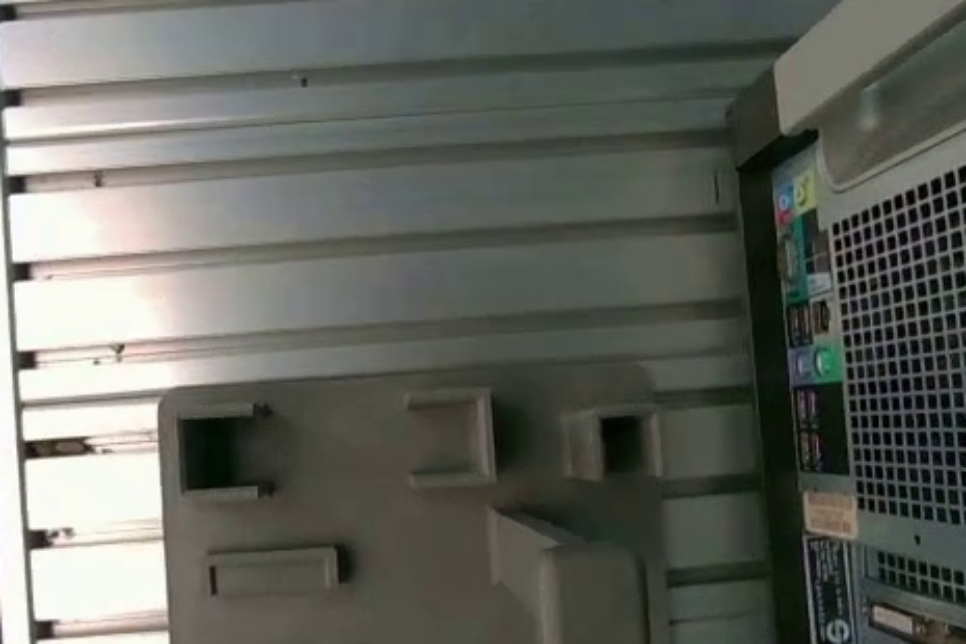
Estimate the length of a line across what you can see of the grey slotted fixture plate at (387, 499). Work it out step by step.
Actual span: about 21.6 cm
Edges: (169, 588), (662, 556)
Span in pixels = sqrt((662 - 169)^2 + (588 - 556)^2) = 494 px
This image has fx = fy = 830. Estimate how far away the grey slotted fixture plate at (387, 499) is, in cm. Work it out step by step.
Depth = focal length * actual span / span in pixels = 830 * 21.6 / 494 = 36.3 cm
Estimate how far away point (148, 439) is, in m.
0.365
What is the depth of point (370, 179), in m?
0.371
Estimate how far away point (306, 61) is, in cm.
37.2
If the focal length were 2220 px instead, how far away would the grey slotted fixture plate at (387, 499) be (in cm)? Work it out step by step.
Depth = focal length * actual span / span in pixels = 2220 * 21.6 / 494 = 97.1 cm
